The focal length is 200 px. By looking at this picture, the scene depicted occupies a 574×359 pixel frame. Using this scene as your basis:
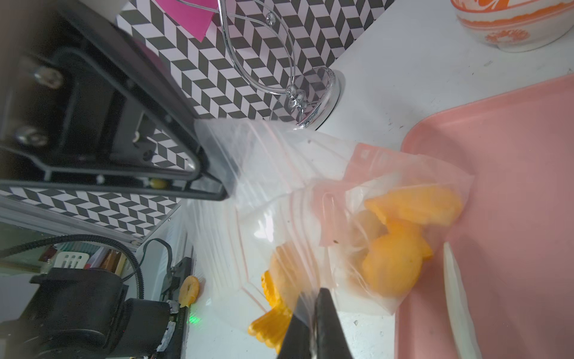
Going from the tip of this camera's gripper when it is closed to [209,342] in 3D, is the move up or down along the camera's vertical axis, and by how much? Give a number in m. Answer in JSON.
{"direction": "down", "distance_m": 0.119}

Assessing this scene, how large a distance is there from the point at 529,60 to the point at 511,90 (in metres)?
0.03

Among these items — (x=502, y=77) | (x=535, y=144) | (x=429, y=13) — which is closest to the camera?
(x=535, y=144)

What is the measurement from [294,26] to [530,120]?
380 millimetres

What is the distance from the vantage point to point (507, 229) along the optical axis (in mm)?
127

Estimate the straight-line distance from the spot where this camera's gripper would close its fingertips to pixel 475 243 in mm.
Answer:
121

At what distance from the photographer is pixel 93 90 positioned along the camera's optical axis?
0.264 ft

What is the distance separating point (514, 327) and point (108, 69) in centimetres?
21.6

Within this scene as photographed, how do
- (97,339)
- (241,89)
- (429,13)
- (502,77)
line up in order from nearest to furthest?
(502,77)
(97,339)
(429,13)
(241,89)

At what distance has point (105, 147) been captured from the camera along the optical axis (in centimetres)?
9.1

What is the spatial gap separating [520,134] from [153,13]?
49.7cm

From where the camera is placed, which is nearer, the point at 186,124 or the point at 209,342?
the point at 186,124

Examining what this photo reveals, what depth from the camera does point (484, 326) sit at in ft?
0.37

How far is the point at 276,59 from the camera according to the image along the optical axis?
1.325ft

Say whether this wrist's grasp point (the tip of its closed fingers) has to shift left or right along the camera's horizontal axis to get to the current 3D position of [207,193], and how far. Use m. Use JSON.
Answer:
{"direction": "left", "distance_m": 0.042}

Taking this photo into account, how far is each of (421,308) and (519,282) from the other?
0.06 metres

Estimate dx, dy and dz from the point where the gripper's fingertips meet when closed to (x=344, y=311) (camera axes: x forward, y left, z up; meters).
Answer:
(0.064, -0.033, -0.041)

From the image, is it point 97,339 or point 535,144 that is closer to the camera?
point 535,144

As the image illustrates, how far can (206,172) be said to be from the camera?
0.284ft

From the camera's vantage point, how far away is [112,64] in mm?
73

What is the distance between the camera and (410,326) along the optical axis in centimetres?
13.2

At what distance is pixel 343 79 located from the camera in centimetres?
32.8

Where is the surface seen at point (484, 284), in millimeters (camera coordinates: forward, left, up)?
(121, -110, -55)

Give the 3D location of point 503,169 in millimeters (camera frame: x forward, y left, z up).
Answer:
(143, -144, 13)

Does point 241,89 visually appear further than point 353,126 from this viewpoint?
Yes

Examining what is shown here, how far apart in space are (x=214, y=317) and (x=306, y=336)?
0.772 feet

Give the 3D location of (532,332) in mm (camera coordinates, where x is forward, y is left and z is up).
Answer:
(102, -119, -70)
